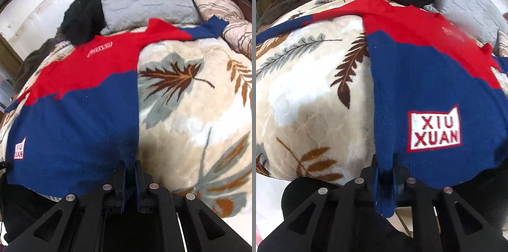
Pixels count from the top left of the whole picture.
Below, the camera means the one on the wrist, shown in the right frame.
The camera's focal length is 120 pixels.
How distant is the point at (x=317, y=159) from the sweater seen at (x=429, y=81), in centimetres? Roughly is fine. My estimate is 16 centimetres.
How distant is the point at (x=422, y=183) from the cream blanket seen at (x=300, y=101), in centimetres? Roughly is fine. My estimate is 15 centimetres.
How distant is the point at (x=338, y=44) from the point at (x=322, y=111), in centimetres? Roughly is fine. My estimate is 11 centimetres.
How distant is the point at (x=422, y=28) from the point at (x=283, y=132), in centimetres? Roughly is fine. My estimate is 33 centimetres.
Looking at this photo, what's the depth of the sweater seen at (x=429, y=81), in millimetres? Around 132 millimetres.
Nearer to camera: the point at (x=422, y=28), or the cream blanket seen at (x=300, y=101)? The cream blanket seen at (x=300, y=101), it seems.
